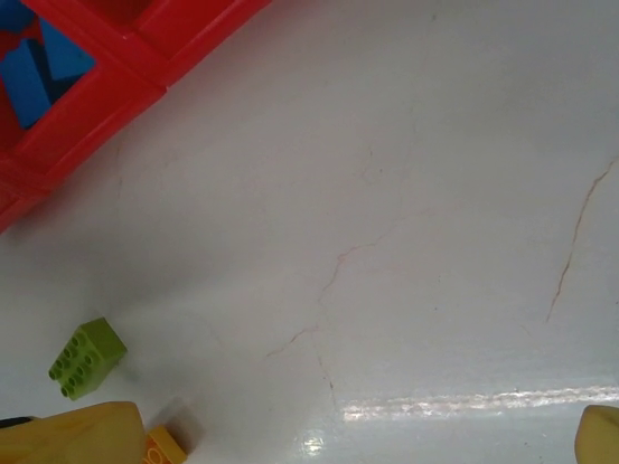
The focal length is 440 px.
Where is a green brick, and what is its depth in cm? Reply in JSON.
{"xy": [93, 351], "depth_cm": 30.6}
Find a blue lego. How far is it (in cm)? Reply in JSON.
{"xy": [68, 62], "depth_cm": 23.0}
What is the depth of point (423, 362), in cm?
22.2
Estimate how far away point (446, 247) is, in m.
0.204
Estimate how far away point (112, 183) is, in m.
0.287
